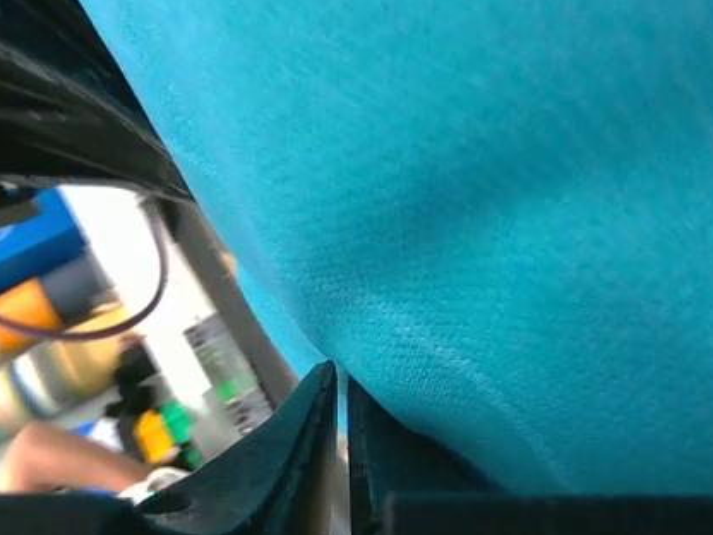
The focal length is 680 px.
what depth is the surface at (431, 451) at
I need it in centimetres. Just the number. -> 9.5
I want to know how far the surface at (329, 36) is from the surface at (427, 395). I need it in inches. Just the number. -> 2.2
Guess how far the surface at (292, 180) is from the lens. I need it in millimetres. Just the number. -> 104
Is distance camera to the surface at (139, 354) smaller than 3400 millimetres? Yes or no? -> Yes
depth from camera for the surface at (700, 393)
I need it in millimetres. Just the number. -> 67
